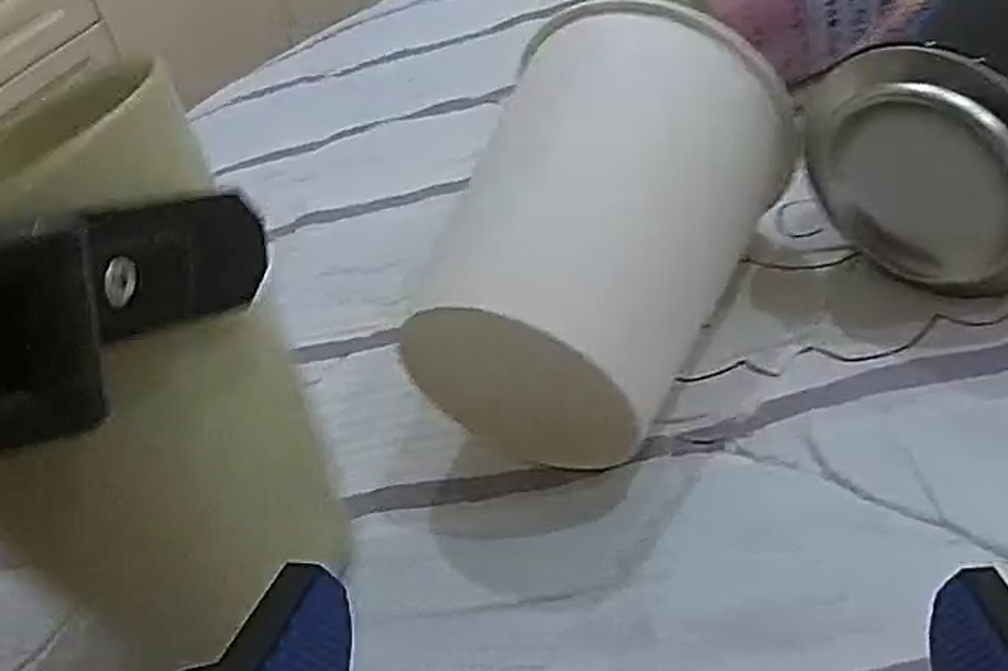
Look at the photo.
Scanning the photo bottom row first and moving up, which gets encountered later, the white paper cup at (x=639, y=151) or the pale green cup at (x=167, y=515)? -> the white paper cup
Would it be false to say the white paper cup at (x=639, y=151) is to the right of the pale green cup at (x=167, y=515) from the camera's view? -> no
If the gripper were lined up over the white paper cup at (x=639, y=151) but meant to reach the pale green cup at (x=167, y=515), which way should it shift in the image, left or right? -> left
